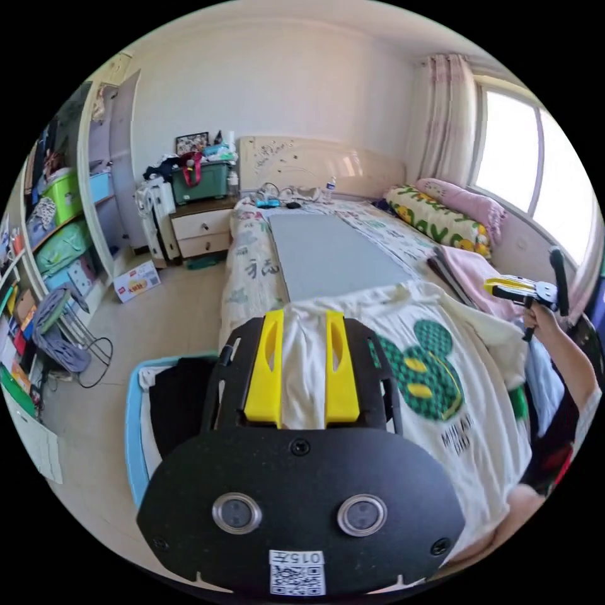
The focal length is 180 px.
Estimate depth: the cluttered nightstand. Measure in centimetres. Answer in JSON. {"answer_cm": 113.1}
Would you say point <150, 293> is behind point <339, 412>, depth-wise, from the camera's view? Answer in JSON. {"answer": true}
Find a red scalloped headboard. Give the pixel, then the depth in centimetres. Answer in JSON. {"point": null, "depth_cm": null}
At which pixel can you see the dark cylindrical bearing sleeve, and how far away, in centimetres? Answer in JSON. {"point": null, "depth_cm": null}
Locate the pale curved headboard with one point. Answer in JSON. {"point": [321, 167]}
